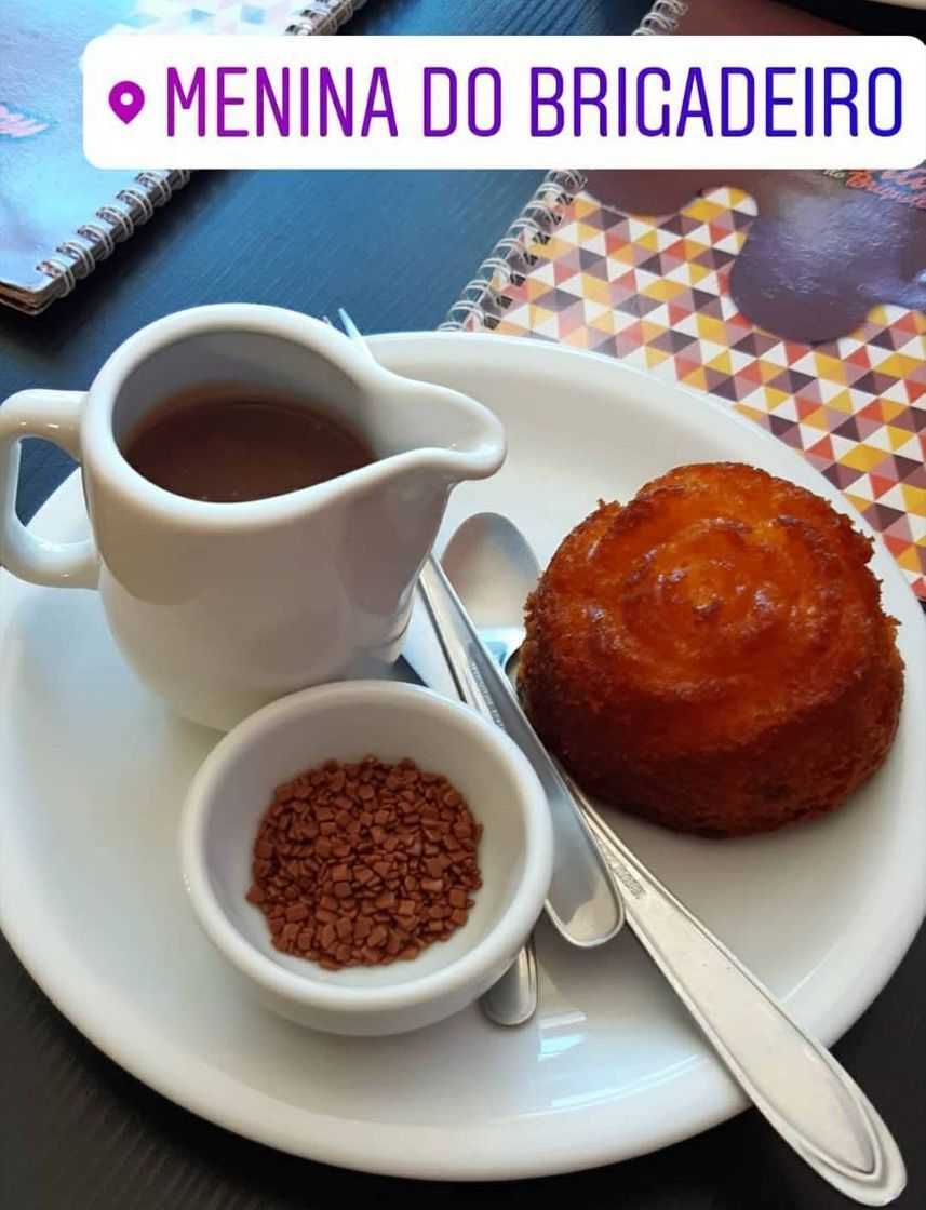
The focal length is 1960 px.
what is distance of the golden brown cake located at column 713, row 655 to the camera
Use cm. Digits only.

41.5

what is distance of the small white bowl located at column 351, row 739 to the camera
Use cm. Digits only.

42.2

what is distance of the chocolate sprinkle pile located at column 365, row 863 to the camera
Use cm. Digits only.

40.7

